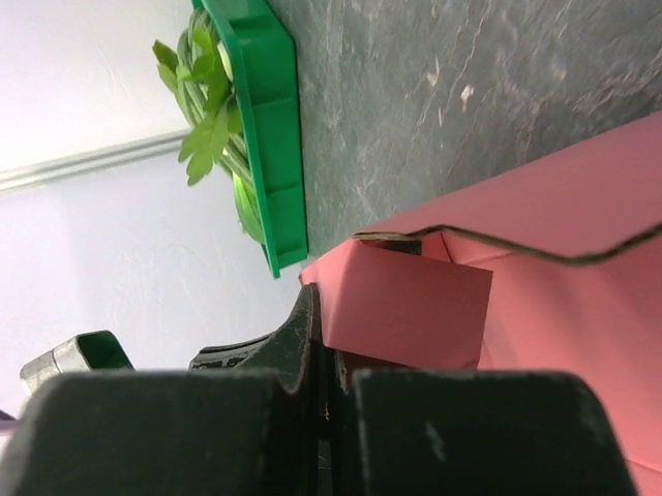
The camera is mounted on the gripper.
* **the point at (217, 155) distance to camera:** 32.8 centimeters
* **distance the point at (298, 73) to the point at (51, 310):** 64.3 centimeters
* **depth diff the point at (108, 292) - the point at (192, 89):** 33.9 centimeters
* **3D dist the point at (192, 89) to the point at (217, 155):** 12.3 centimeters
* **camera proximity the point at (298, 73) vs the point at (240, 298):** The point at (298, 73)
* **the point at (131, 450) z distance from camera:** 3.0 centimeters
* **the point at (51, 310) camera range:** 71.9 centimeters
